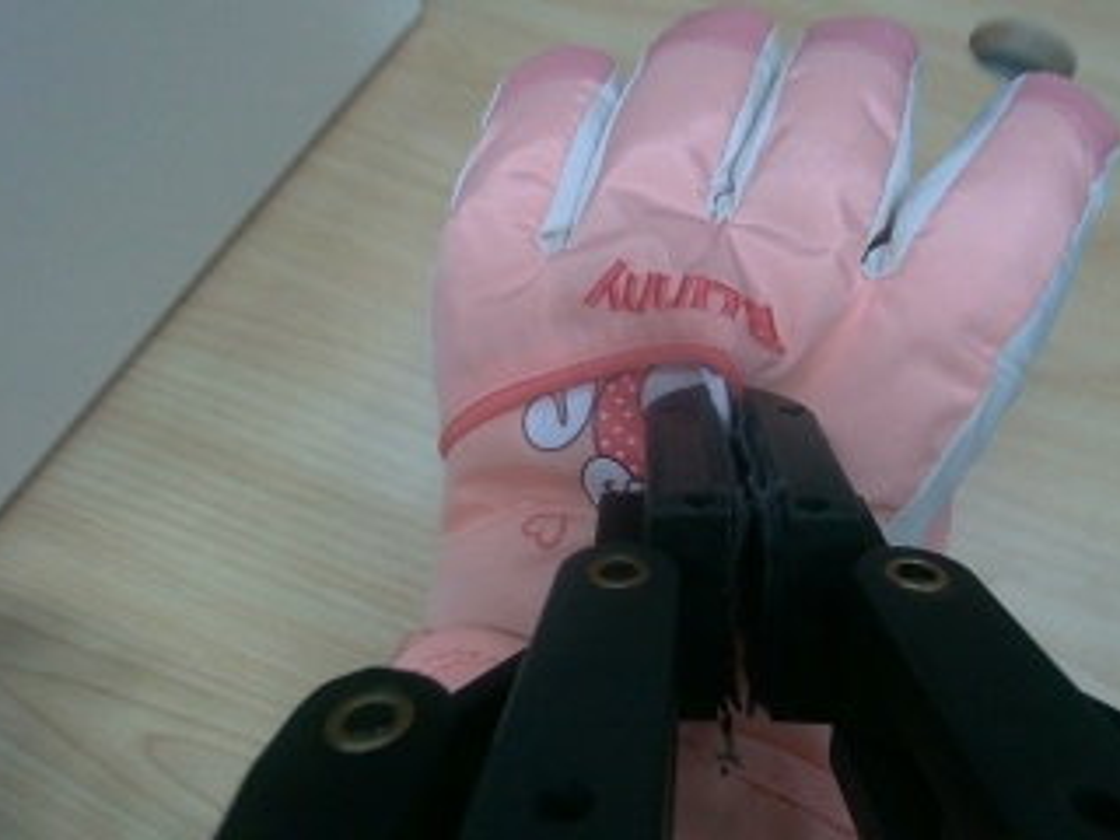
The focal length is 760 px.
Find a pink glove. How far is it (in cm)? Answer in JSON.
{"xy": [691, 239], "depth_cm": 12.8}
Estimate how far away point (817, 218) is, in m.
0.128
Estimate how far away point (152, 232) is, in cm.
24.2
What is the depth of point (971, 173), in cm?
13.1
